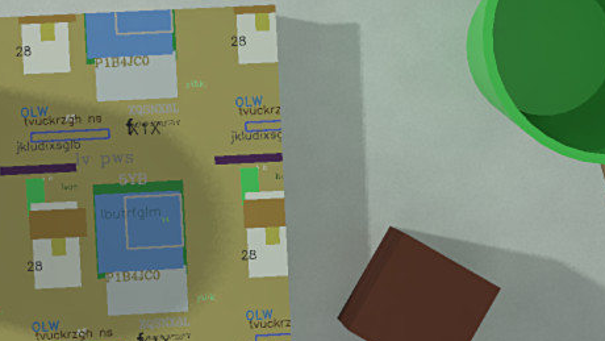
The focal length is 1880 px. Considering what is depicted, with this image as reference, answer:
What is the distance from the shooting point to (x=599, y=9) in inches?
25.96

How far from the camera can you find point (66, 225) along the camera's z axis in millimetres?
631

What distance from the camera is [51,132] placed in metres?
0.63

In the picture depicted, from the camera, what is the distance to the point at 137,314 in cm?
63.4

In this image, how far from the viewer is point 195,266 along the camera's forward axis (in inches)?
24.99

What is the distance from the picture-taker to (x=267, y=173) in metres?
0.64
